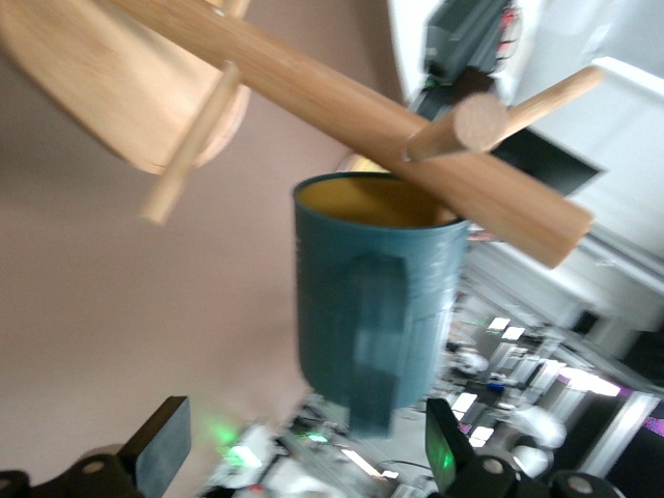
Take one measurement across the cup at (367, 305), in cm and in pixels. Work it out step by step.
Actual size: about 6.9 cm
Edge pixels: (296, 305), (452, 305)
Apparent size = 452 - 296 = 156 px
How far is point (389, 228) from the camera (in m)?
0.143
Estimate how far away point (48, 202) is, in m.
0.292
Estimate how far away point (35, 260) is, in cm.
31.2
